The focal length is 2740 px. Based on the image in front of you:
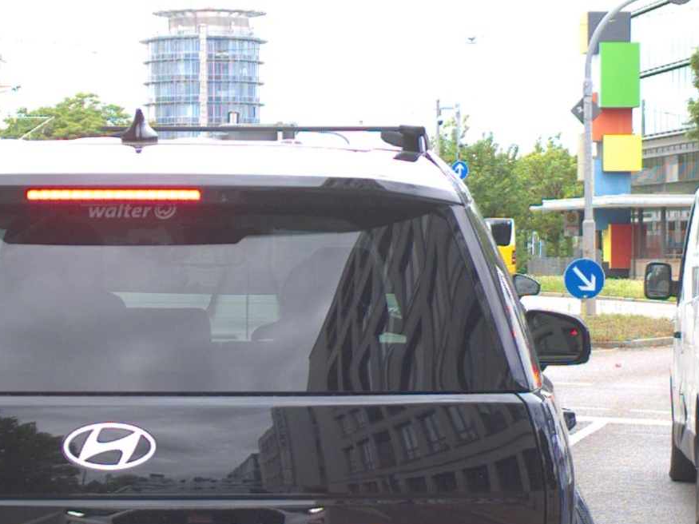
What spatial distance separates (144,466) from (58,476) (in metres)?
0.19

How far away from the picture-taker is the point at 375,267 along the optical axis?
489cm

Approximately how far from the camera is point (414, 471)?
15.9ft

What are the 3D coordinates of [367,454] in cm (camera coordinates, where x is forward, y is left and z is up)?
(493, -3, -34)

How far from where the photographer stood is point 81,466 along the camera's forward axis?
4790 mm

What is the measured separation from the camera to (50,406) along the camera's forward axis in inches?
197

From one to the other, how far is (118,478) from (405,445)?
1.74ft

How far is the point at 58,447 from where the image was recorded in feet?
16.2

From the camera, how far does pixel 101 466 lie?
479 cm

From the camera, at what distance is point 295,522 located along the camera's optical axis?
16.2 feet

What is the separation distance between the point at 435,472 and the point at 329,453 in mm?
199

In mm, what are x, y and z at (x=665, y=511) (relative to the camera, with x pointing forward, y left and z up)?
(15612, -1805, -1416)

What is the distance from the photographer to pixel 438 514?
4940 mm

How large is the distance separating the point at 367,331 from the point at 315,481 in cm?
28

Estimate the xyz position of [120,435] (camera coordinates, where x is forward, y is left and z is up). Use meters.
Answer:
(4.88, 0.41, -0.31)

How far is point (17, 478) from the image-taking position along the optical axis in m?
4.88

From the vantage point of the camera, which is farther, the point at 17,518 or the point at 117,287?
the point at 117,287

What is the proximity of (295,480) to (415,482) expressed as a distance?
231 millimetres

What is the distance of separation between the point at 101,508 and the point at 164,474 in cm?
13
